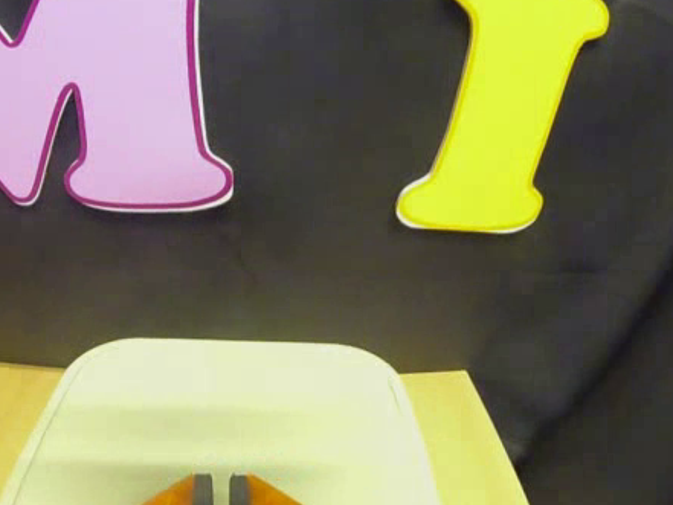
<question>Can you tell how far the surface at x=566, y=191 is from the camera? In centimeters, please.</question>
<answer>47.1 centimeters</answer>
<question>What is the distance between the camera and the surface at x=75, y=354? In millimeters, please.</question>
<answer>557 millimeters</answer>
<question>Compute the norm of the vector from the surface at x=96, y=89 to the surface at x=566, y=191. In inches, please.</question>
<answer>17.9 inches</answer>
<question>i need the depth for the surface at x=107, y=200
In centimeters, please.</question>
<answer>39.6 centimeters</answer>
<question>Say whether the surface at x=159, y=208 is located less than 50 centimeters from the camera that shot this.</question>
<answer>Yes</answer>
